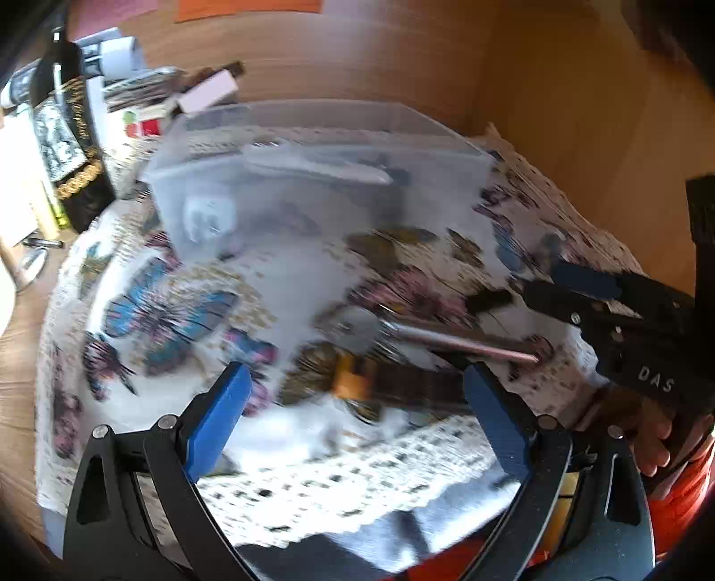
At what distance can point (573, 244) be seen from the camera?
0.250m

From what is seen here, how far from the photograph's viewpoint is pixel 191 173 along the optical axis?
11.8 centimetres

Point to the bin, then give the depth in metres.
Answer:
[447,188], 0.207 metres

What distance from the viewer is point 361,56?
0.310 metres

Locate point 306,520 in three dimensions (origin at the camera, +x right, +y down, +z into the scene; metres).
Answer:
(-0.022, 0.098, 0.083)

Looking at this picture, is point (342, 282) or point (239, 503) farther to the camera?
point (342, 282)

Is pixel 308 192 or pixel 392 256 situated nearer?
pixel 308 192

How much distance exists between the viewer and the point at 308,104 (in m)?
0.241

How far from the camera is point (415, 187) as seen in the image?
19.5 cm

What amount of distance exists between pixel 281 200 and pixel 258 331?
82 millimetres

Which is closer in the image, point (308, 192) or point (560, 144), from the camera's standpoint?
point (308, 192)

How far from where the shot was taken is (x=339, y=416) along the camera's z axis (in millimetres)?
121

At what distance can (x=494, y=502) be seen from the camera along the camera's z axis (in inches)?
3.71

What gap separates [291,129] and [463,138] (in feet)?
0.639

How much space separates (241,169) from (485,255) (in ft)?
0.663

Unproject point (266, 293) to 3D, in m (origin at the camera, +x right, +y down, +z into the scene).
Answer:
(-0.056, 0.003, 0.161)

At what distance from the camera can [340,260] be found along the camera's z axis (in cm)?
18.6

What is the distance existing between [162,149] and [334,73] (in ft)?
1.036
